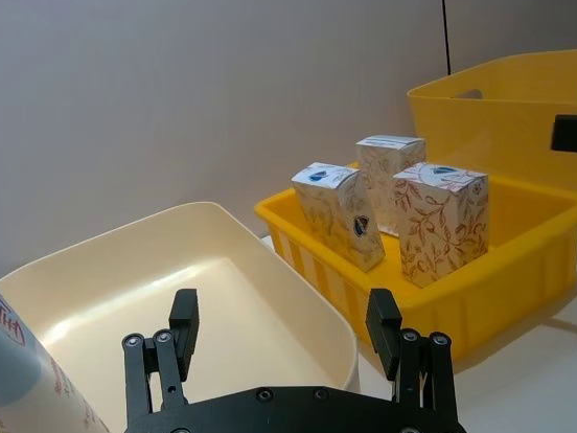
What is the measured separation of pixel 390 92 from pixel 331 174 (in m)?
0.250

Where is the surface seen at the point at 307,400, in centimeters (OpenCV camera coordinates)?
(0.6, 5.6, 12.4)

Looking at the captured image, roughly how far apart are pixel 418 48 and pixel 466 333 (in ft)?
1.354

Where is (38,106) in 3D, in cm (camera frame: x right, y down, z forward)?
(-24.2, -10.7, 38.6)

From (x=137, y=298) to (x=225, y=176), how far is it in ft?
0.565

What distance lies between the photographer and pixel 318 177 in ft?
1.215

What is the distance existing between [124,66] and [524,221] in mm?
396

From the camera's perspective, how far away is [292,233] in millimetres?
358

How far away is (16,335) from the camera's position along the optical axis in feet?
0.645

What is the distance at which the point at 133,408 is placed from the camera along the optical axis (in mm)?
136

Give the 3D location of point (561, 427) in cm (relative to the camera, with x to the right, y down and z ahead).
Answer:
(15.1, 11.7, 23.1)

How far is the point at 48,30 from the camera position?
1.222 feet

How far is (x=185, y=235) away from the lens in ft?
1.543

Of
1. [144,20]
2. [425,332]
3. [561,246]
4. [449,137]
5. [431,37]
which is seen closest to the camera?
[425,332]

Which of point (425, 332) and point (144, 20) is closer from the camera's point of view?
point (425, 332)

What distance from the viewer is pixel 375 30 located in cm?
51.9

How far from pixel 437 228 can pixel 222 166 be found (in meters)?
0.264

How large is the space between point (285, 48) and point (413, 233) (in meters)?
0.270

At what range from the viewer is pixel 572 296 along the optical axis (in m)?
0.315

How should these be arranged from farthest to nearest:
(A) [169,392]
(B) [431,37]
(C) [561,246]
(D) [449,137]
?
(B) [431,37], (D) [449,137], (C) [561,246], (A) [169,392]

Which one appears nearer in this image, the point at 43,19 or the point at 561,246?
the point at 561,246

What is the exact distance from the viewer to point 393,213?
17.04 inches

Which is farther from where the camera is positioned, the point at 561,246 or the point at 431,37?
the point at 431,37
